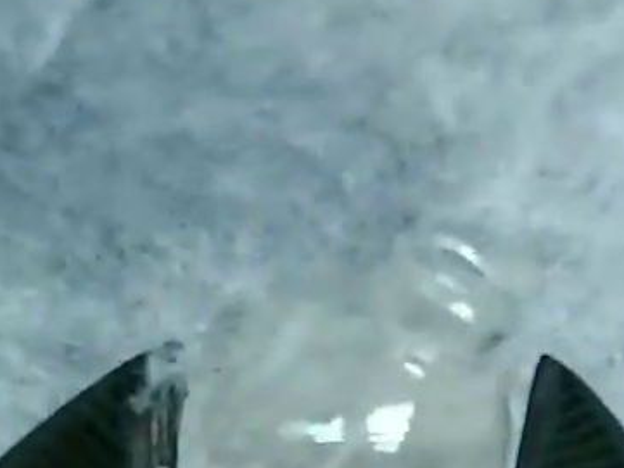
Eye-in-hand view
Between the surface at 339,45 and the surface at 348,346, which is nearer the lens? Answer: The surface at 339,45.
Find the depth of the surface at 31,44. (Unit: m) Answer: Around 0.104 metres.
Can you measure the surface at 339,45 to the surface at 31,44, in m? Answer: Around 0.042 metres.
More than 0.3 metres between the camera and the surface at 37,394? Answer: No.
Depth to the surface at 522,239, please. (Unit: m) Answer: Around 0.121 metres.
